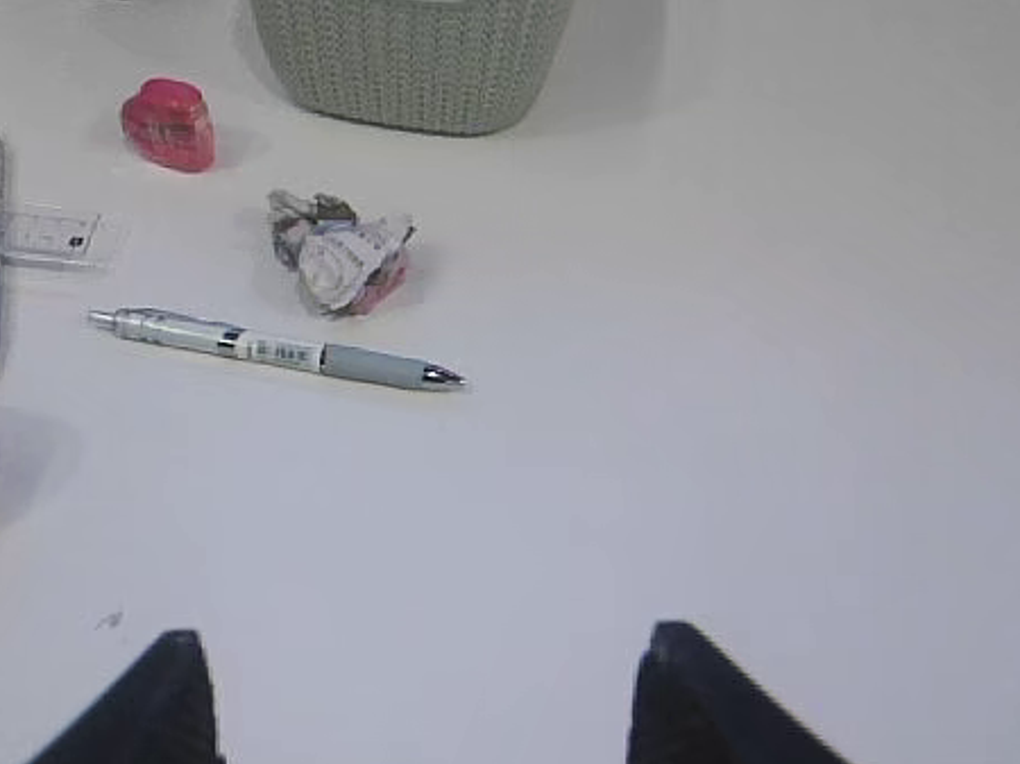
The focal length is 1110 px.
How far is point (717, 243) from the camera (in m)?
0.489
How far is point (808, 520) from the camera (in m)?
0.399
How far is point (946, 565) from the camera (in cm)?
38.9
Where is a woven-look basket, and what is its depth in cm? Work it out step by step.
Position in the image: (420, 26)
Edge pixels: (259, 28), (561, 28)
Size in the image = 561 - 259 = 302 px
Real size ≈ 13.4 cm
Distance = focal length · real size / size in the image = 1110 · 13.4 / 302 = 49.3 cm
